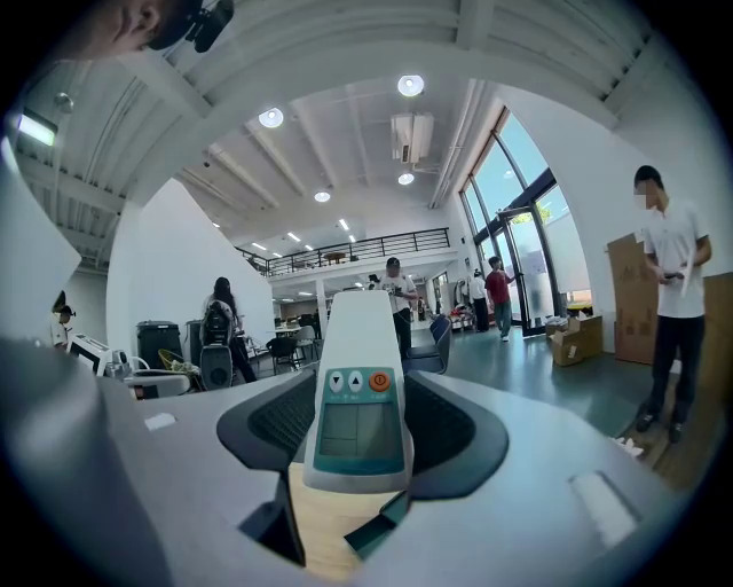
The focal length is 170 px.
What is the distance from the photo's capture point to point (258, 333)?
3.790m

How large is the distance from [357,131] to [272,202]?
452.9 centimetres

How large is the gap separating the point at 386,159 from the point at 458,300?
5.059m

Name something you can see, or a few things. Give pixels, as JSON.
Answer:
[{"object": "orange button", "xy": [378, 382]}]

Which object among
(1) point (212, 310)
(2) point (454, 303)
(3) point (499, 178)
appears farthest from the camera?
(2) point (454, 303)

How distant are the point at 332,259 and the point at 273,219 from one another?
3.306 metres

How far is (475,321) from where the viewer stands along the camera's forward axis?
4.092 metres

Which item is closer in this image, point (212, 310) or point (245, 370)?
point (212, 310)

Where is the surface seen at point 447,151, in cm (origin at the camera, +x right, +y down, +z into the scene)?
(217.7, -364.5, 363.5)

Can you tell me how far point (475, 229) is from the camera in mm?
4502

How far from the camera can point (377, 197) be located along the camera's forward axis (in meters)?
6.219

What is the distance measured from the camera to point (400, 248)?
6042 millimetres

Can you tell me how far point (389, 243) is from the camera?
612.2 cm

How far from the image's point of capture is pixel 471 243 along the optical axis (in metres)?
4.626

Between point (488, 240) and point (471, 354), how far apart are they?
328.0cm

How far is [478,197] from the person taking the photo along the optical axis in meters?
3.904

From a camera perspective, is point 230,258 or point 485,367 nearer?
point 485,367

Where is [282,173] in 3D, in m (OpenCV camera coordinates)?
(-2.982, -4.179, 5.243)
